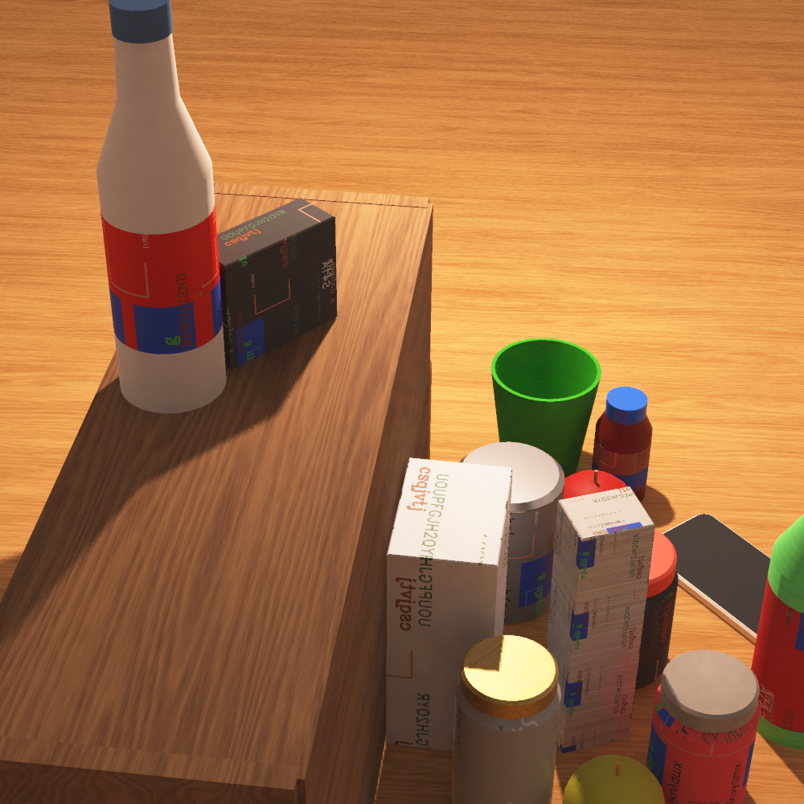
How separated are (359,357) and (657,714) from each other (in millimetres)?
277

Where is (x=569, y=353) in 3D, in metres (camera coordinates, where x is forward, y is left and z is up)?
(1.309, -0.128, 0.037)

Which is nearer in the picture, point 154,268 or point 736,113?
point 154,268

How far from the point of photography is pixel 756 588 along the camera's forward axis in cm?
121.2

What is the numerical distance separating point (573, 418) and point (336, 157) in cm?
57.1

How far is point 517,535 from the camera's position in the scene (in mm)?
1138

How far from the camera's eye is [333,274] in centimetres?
101.2

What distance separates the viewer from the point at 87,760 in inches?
29.49

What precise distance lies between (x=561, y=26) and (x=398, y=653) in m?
1.129

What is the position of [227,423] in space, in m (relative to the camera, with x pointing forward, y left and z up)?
(0.947, 0.096, -0.012)

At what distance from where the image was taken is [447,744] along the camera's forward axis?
109.5cm

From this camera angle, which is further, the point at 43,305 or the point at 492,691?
the point at 43,305

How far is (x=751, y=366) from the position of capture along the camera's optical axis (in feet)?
4.746

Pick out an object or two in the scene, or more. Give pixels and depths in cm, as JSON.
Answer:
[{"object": "bottle", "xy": [159, 224], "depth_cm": 88.3}]

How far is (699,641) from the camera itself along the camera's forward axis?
1.181 metres

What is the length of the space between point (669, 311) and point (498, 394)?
30.1 cm

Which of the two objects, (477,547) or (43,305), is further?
(43,305)

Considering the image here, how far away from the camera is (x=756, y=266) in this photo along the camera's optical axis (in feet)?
5.167
